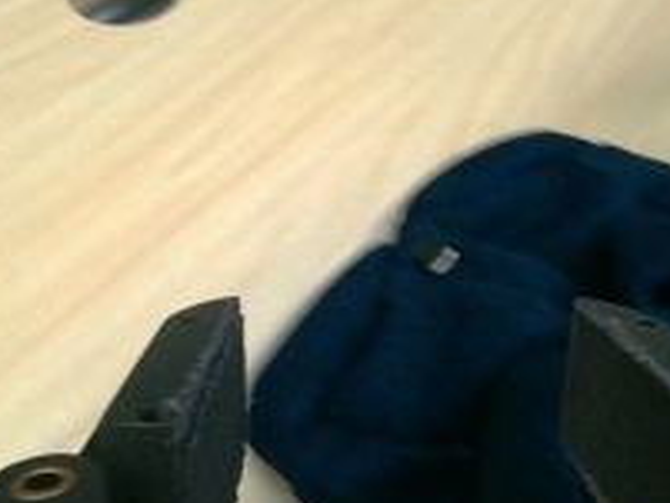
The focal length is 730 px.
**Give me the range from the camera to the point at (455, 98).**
30.2 cm.

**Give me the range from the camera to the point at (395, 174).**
27.6 cm.

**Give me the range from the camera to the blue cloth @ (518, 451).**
16.3 cm.

